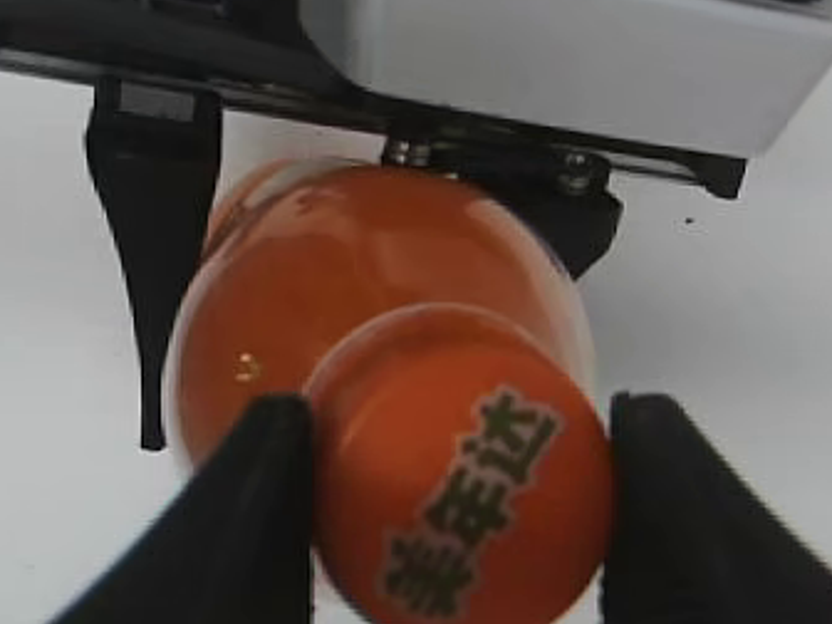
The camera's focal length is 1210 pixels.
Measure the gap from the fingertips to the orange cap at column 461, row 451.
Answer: From the fingertips, the distance to the orange cap at column 461, row 451 comes to 13 millimetres.
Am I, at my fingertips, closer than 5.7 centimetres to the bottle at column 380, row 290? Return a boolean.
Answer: true
